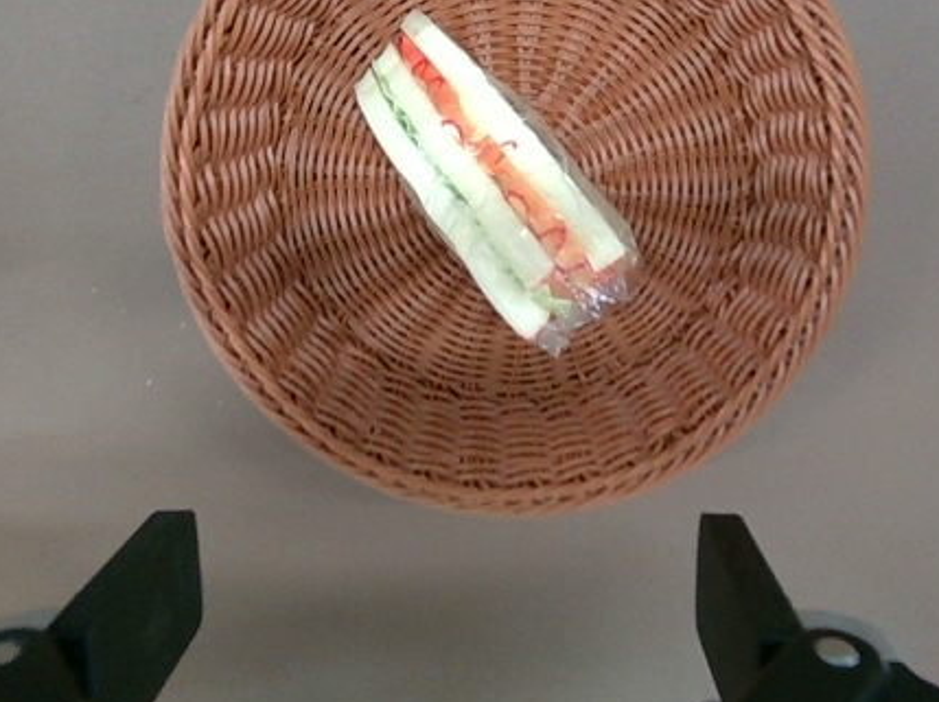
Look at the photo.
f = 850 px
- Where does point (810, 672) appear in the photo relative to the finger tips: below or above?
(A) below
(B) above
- (A) below
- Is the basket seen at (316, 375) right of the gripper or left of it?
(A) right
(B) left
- (B) left
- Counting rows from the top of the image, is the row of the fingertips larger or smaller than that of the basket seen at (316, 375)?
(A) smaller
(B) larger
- (B) larger
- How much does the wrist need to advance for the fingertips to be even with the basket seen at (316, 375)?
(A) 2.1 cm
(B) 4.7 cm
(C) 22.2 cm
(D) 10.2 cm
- (C) 22.2 cm
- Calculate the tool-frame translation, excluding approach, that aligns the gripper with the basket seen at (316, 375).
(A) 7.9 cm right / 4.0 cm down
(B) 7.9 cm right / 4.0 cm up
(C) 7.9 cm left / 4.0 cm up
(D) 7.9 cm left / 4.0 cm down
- (D) 7.9 cm left / 4.0 cm down
